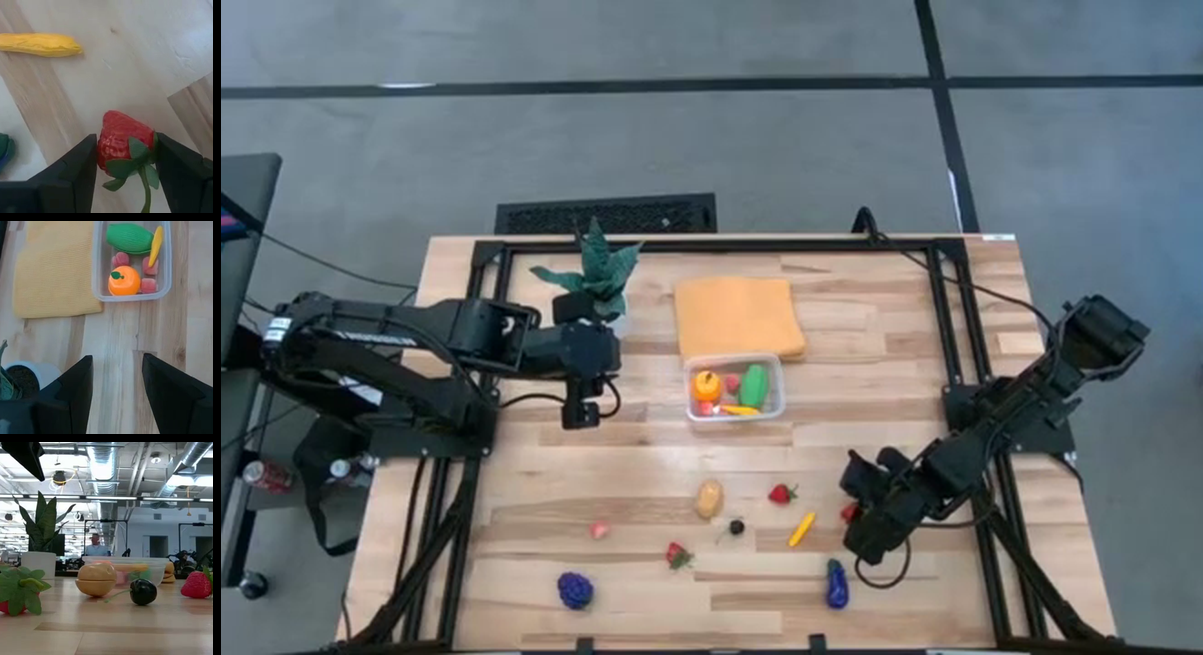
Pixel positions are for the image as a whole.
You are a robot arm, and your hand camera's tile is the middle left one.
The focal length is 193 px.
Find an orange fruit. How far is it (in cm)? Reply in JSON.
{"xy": [123, 282], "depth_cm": 30.0}
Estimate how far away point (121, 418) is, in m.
0.309
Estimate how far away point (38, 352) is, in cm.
37.1
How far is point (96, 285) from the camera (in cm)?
30.8
